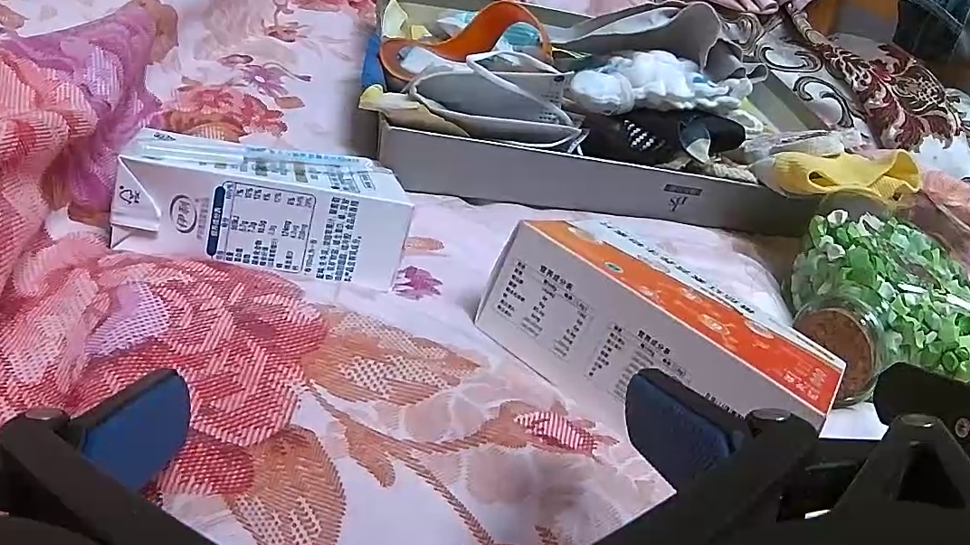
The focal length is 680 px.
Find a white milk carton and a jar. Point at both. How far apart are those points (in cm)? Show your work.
White milk carton: at (264, 209), depth ≈ 24.4 cm
Jar: at (889, 295), depth ≈ 27.5 cm
Difference across the image ≈ 29.5 cm
Depth difference = 27.5 - 24.4 = 3.1 cm
Straight-line distance = √(difference across the image² + depth difference²) = √(29.5² + 3.1²) = 29.7 cm
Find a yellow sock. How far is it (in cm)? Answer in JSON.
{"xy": [844, 169], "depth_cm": 32.6}
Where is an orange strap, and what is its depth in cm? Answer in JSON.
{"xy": [508, 20], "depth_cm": 37.3}
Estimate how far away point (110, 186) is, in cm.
25.4
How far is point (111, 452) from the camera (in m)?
0.10
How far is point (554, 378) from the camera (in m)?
0.23
